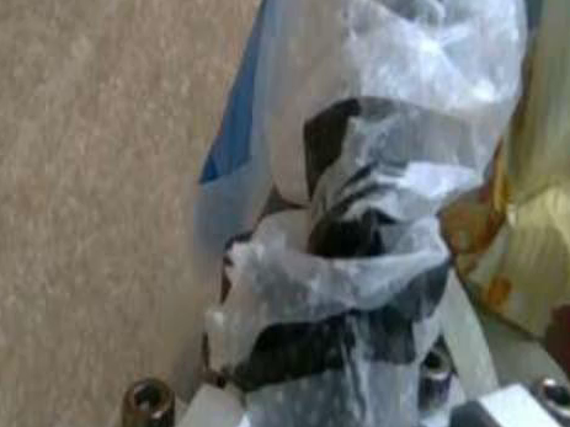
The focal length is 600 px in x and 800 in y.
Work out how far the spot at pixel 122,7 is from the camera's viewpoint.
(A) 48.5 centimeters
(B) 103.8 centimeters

(A) 48.5 centimeters

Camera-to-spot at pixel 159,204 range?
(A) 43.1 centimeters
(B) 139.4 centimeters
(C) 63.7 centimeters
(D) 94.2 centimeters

(A) 43.1 centimeters

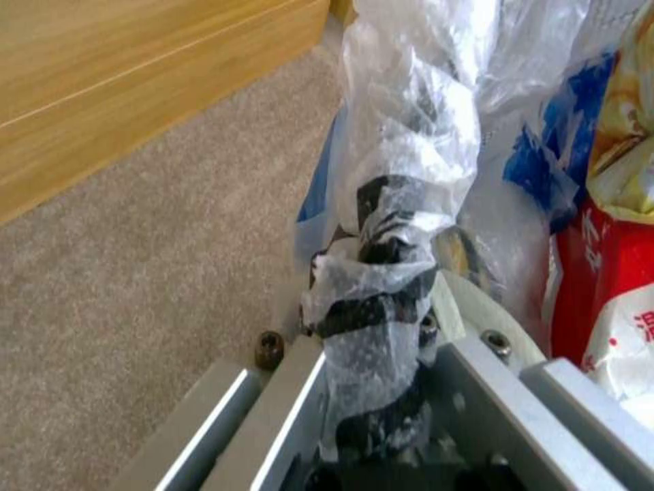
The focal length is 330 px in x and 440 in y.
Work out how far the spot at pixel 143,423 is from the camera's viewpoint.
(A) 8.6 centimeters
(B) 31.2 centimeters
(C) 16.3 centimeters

(B) 31.2 centimeters

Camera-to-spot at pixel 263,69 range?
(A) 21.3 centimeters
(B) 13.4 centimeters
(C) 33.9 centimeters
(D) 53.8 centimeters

(D) 53.8 centimeters

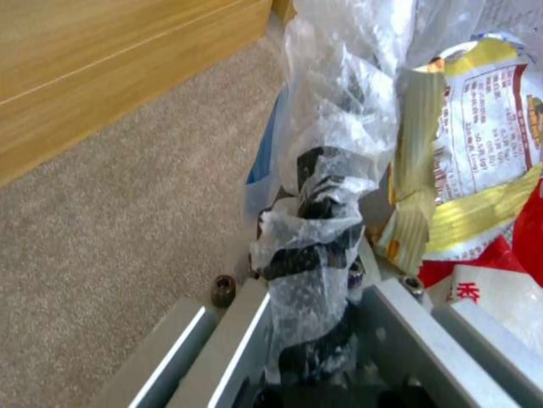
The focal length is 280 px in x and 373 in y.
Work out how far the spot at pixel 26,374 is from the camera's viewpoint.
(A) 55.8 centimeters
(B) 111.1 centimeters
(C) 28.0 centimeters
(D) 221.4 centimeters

(C) 28.0 centimeters

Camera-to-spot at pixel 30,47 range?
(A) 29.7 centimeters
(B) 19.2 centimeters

(A) 29.7 centimeters

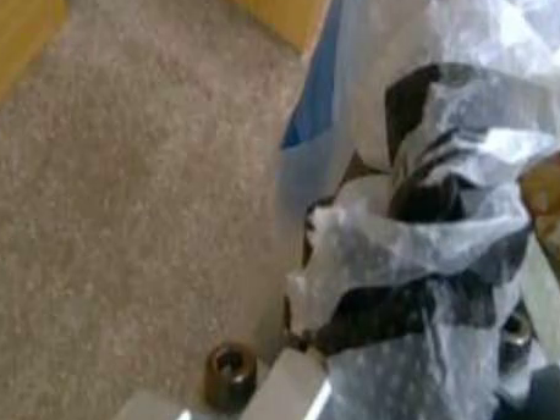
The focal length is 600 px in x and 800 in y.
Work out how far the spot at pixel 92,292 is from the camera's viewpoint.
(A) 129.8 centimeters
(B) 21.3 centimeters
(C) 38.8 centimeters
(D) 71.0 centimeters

(C) 38.8 centimeters

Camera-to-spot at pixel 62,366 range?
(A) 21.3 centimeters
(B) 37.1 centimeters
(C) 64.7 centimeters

(B) 37.1 centimeters

